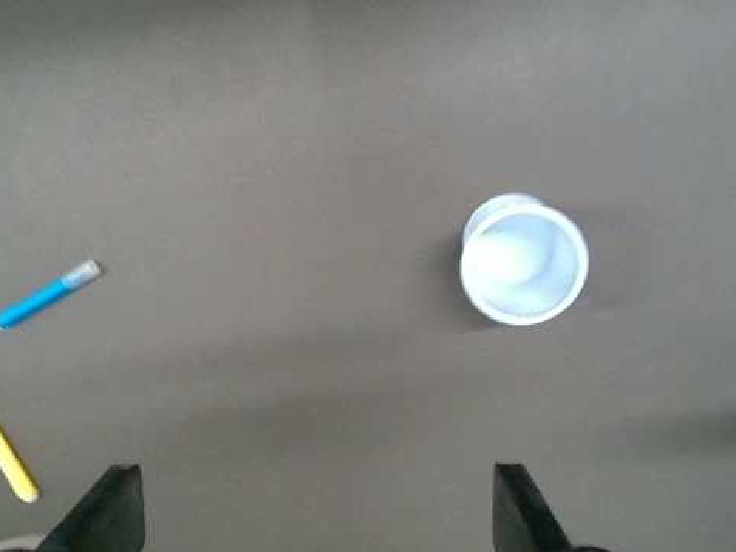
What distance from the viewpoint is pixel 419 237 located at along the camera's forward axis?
55.0 centimetres

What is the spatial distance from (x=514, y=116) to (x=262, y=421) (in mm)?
378

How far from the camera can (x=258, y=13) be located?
1.716 feet

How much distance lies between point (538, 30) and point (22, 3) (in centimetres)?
47.0

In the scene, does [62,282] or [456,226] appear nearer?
[456,226]

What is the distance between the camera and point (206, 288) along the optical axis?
0.581 meters

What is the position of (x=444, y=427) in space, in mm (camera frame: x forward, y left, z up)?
(587, -74, -148)

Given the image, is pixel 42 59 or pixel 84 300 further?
pixel 84 300

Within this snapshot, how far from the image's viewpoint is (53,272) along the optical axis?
0.594 metres

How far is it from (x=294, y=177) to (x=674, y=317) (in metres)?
0.366

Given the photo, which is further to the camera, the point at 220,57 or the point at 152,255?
the point at 152,255

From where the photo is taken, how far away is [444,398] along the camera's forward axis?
0.580m

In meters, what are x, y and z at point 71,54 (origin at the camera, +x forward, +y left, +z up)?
(0.546, 0.277, 0.207)

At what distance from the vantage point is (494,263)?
1.739 ft

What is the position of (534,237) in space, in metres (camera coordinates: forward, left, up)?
(0.509, -0.139, 0.033)

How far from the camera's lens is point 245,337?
0.588m

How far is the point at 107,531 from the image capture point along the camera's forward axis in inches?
5.04

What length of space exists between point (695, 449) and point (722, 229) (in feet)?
0.678

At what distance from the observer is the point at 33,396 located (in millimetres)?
626

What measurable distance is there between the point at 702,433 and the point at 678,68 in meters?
0.329

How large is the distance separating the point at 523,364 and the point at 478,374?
0.140 feet
